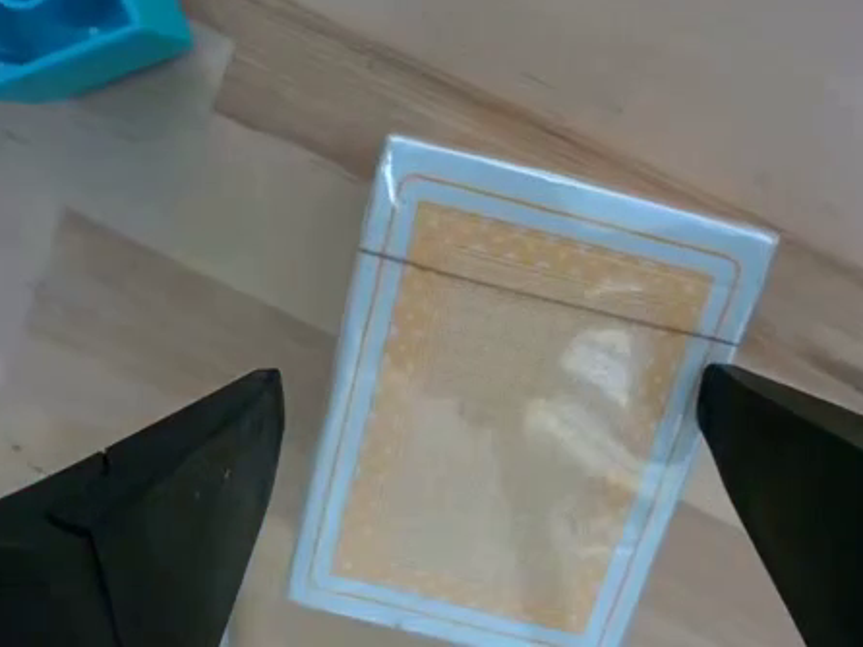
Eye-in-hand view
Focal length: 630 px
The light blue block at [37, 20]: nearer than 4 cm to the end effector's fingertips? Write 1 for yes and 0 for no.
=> 0
